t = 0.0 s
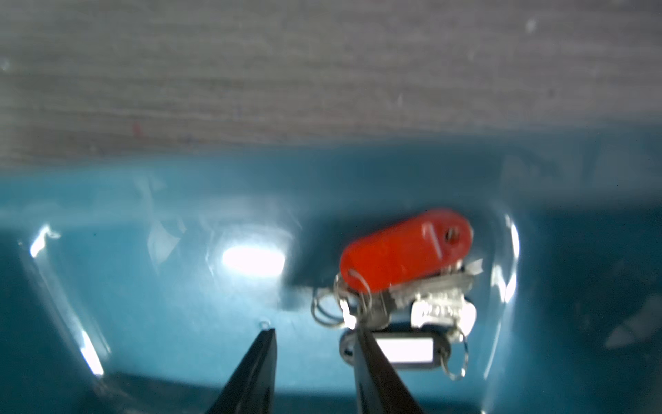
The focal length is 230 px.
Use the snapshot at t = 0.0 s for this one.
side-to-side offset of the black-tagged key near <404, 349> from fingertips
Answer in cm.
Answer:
right: 3.5 centimetres
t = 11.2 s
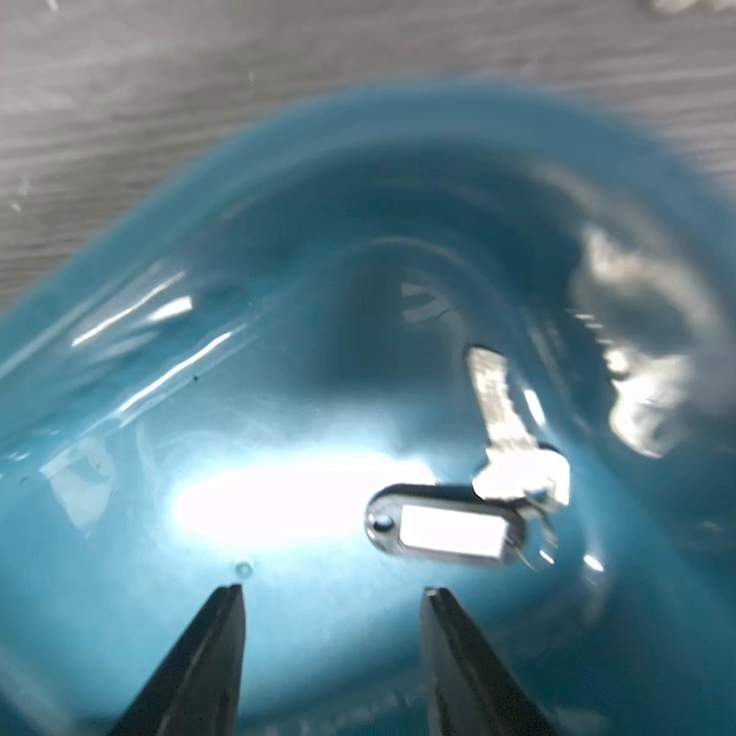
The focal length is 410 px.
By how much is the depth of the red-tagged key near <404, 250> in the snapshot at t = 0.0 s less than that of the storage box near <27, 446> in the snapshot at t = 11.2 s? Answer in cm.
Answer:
4.4 centimetres
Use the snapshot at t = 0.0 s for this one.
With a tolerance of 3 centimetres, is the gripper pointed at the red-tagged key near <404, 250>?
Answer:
no
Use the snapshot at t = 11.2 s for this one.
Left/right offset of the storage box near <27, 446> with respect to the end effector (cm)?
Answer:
left: 10.1 centimetres
